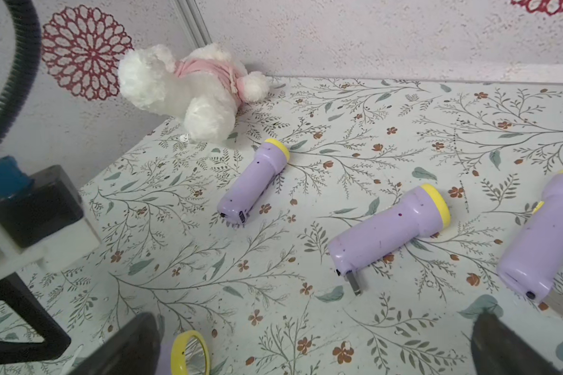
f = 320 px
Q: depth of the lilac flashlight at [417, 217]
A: That's 30.9 cm.
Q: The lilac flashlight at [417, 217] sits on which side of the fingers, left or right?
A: Right, no doubt.
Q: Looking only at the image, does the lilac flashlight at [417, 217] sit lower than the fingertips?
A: No.
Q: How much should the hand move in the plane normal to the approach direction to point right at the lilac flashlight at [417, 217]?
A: It's 9.5 cm to the right and 10.4 cm down.
